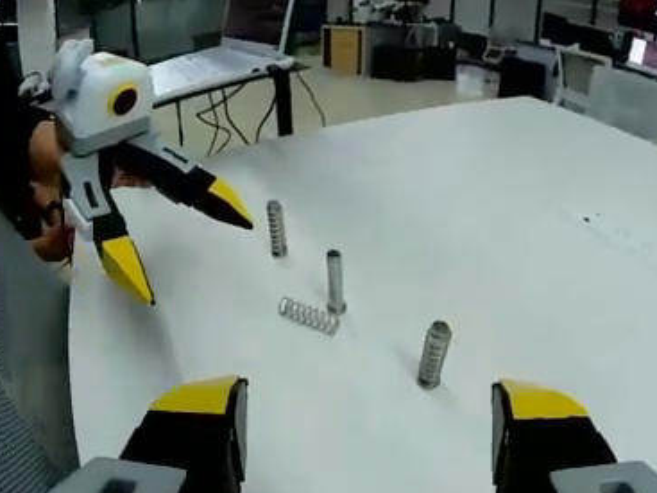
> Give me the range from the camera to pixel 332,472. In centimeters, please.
20.1 cm
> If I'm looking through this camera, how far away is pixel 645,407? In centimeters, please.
19.3 cm
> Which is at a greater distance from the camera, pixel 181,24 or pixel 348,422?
Pixel 181,24
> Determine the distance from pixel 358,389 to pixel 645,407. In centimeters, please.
22.5 cm
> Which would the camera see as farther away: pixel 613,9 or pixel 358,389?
Pixel 613,9
